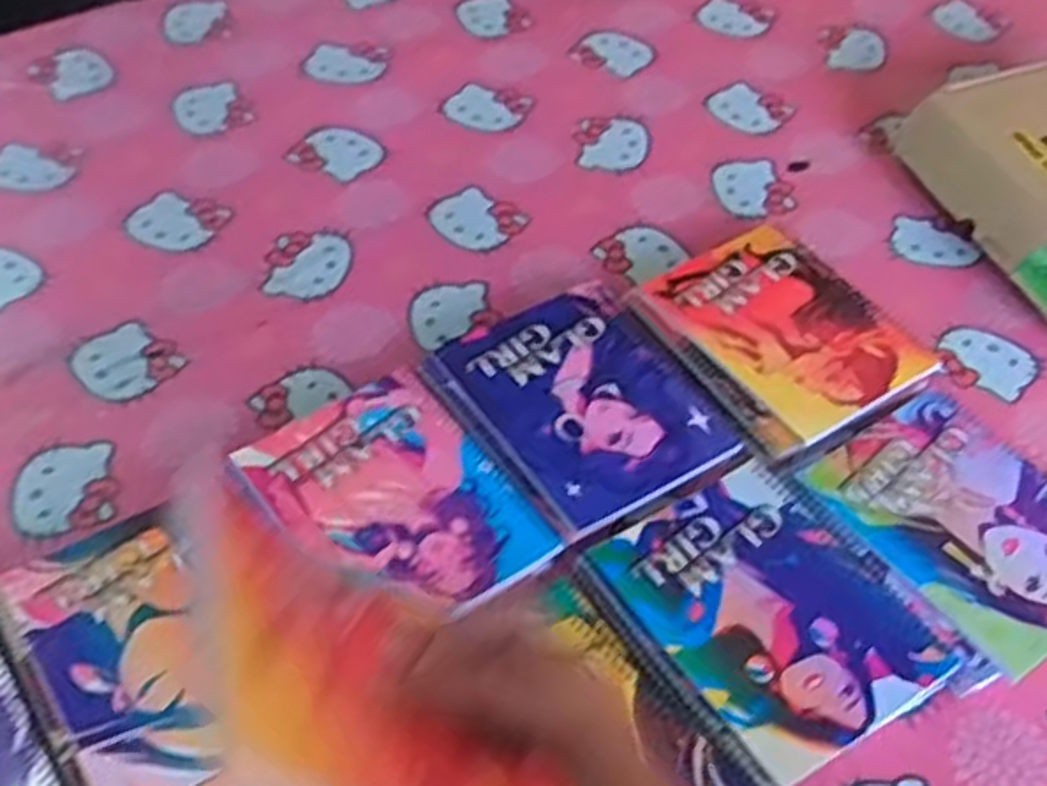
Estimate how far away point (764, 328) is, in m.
0.833
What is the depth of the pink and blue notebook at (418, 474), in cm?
72.4
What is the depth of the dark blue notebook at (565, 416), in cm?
79.2
